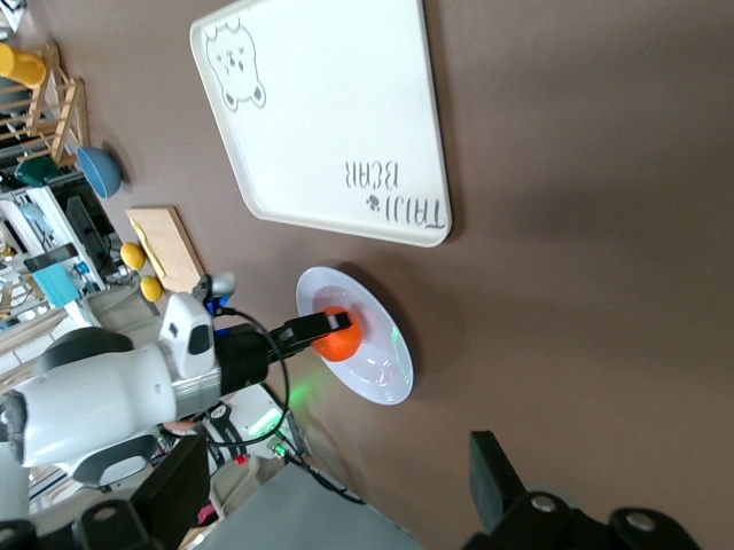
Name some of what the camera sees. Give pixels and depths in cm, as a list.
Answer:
- orange (336, 337): 61.4 cm
- plate (388, 366): 61.0 cm

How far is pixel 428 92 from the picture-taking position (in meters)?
0.377

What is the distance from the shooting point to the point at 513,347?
1.490ft

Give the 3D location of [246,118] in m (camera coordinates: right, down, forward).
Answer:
(-0.165, -0.212, 0.591)

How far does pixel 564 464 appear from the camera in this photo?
1.577ft

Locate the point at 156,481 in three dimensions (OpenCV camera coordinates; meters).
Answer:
(-0.057, 0.055, 0.117)

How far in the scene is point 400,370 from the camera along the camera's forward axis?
580 millimetres

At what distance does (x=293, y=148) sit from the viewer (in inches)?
21.65

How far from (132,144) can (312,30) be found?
686 mm

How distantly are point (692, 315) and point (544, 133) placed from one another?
17.0 cm

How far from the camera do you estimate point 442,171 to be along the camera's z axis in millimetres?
405

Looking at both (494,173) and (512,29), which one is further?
(494,173)

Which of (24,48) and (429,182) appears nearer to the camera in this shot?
(429,182)

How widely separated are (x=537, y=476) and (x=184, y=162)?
754mm

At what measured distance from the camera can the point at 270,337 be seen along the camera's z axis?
0.541m

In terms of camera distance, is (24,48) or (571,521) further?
(24,48)

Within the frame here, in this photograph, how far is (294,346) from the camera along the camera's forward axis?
566mm

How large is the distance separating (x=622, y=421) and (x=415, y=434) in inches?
13.44
